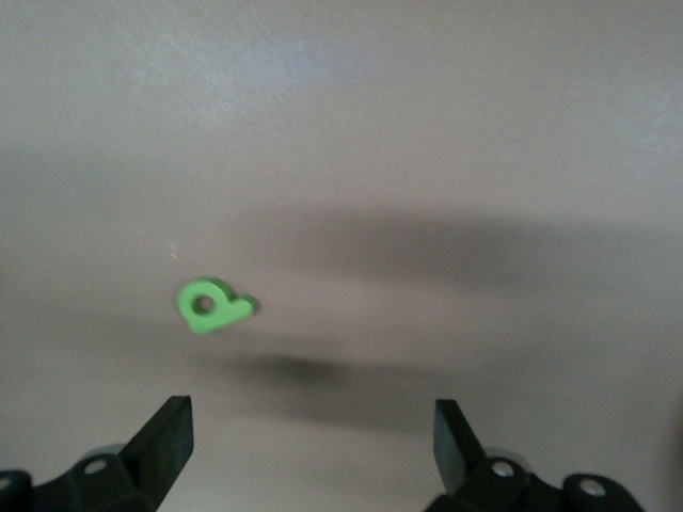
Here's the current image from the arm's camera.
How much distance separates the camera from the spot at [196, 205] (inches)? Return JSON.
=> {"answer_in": 7.5}
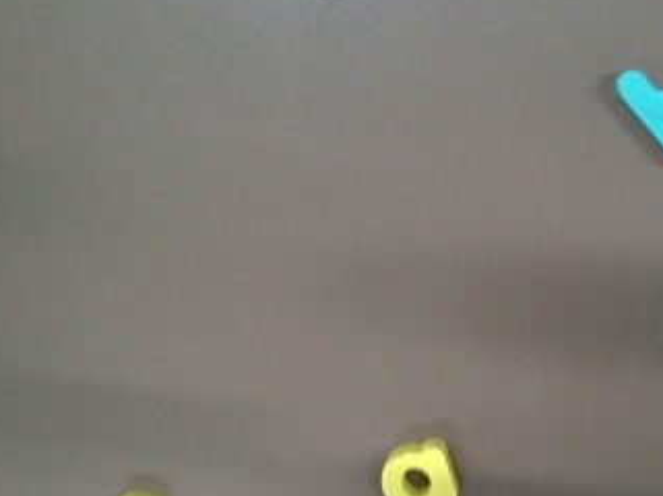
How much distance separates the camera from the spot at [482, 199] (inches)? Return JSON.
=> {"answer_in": 10.1}
